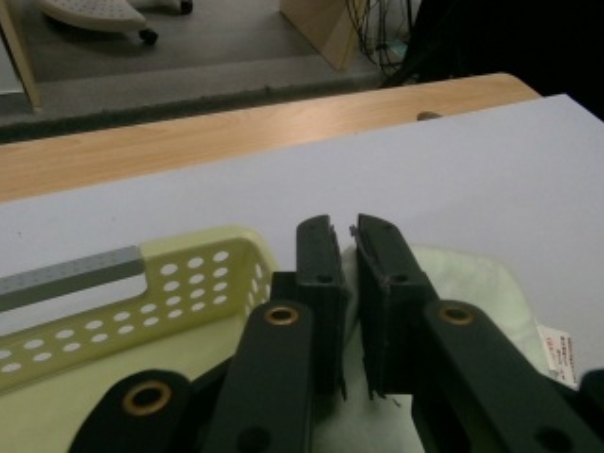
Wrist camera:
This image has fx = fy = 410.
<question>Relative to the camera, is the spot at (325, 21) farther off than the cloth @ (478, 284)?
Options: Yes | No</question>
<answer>Yes</answer>
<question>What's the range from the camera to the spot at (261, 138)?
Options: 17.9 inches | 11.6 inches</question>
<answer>17.9 inches</answer>
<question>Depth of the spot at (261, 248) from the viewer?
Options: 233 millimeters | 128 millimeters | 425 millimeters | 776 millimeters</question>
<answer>233 millimeters</answer>
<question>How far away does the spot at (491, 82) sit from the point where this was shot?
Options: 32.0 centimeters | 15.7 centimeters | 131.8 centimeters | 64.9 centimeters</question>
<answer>64.9 centimeters</answer>
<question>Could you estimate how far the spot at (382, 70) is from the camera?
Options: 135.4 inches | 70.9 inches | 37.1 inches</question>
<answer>70.9 inches</answer>
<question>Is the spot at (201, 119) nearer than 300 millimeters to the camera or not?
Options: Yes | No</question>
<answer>No</answer>
